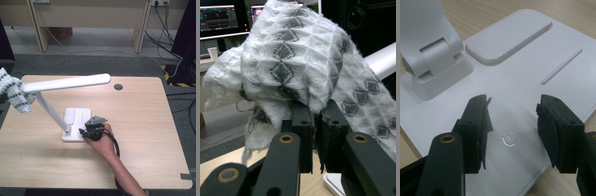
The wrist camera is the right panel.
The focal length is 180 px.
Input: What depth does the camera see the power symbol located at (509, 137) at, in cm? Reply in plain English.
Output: The distance from the camera to the power symbol located at (509, 137) is 10.7 centimeters.
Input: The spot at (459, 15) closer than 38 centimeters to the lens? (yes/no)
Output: yes
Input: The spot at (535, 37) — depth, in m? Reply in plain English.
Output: The z-distance from the camera to the spot at (535, 37) is 0.162 meters.
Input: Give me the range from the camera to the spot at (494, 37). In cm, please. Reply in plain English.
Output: In camera coordinates, the spot at (494, 37) has a depth of 15.8 centimeters.
